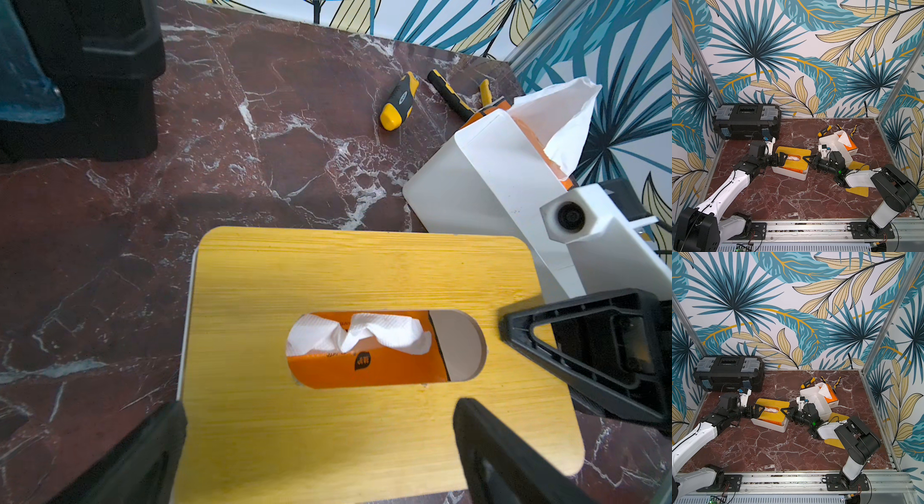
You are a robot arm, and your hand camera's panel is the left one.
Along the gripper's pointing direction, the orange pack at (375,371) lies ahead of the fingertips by 0.061 meters.
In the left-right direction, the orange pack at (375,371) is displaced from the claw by 0.034 meters to the right.
